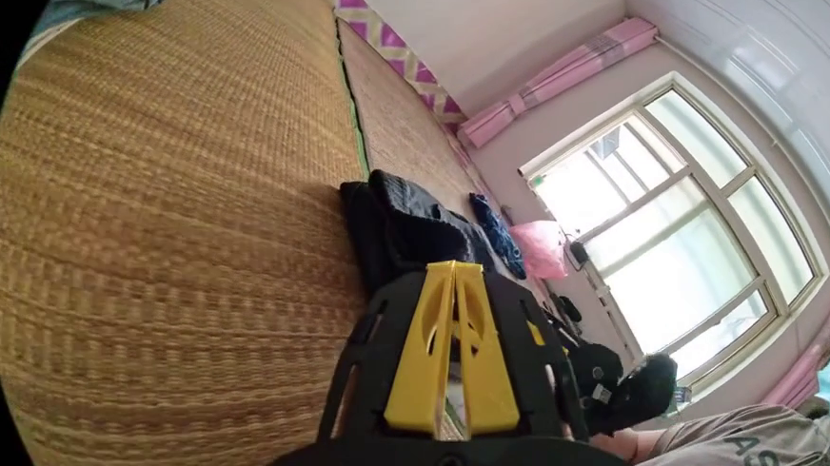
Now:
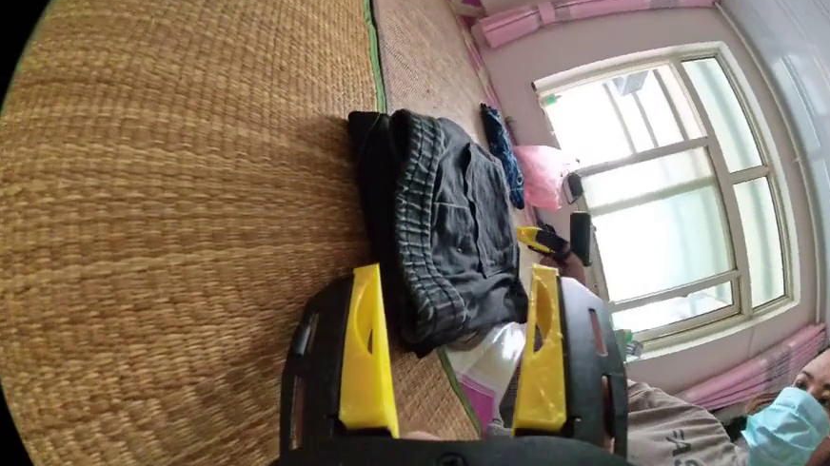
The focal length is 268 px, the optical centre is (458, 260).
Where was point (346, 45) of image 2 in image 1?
[337, 143]
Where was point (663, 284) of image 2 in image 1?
[695, 320]
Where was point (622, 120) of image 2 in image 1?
[608, 179]
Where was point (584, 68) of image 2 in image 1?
[562, 143]
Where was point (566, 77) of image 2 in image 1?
[548, 156]
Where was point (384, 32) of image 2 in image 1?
[369, 136]
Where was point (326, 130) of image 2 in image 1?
[320, 198]
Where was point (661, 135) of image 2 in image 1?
[648, 180]
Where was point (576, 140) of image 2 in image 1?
[572, 211]
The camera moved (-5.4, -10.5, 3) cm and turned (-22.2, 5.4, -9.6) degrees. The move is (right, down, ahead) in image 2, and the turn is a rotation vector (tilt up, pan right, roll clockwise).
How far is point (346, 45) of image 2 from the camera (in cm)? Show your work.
In image 1: (337, 143)
Lens distortion: too large to triangulate
Estimated depth ≈ 23.7 cm
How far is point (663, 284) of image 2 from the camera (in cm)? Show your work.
In image 1: (695, 320)
Lens distortion: too large to triangulate
Estimated depth ≈ 178.5 cm
